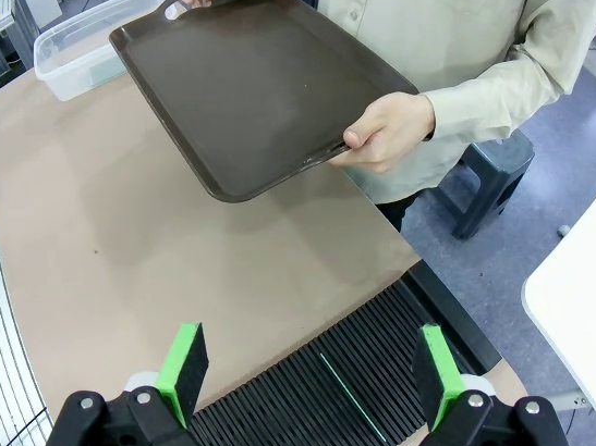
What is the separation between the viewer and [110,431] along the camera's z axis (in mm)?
84

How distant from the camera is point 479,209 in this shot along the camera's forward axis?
1.37 metres

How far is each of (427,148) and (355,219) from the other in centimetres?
17.1

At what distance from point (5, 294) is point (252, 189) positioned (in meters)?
0.66

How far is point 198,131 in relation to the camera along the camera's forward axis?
1.439ft

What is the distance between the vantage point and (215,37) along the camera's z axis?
1.736 ft

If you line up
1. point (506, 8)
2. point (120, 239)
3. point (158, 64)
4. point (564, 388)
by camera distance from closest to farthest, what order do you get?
point (506, 8)
point (158, 64)
point (120, 239)
point (564, 388)

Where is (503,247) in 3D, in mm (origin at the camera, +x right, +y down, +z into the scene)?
(876, 104, 1503)

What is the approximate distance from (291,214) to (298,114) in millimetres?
185

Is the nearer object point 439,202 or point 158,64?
point 158,64

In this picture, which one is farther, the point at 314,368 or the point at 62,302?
the point at 62,302

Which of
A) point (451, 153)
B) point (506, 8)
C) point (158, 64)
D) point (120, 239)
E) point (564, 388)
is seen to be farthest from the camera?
point (564, 388)

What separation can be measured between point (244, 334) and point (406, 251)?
0.875ft

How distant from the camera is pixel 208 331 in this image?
51.3 cm

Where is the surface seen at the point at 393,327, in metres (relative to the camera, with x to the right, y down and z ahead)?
(0.128, 0.141, 0.500)

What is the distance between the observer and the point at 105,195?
613 mm

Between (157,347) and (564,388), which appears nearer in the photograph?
(157,347)

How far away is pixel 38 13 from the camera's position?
2.15 meters

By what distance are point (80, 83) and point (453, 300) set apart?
0.81m

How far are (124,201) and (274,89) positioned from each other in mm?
318

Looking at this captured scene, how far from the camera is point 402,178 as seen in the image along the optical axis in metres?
0.69

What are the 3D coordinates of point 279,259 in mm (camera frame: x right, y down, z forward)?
(-27, 53, 564)

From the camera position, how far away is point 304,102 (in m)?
0.47
